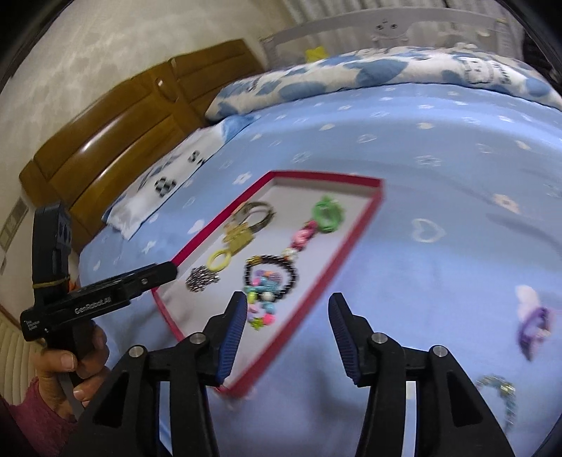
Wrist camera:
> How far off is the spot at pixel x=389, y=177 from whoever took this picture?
about 275 mm
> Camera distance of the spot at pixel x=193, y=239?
about 302 mm
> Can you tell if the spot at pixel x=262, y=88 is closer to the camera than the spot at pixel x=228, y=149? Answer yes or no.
no
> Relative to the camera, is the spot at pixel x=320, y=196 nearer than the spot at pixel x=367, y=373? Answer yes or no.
no
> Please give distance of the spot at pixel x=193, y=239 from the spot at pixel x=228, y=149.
about 475 mm
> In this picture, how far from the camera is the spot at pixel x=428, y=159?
about 267 mm
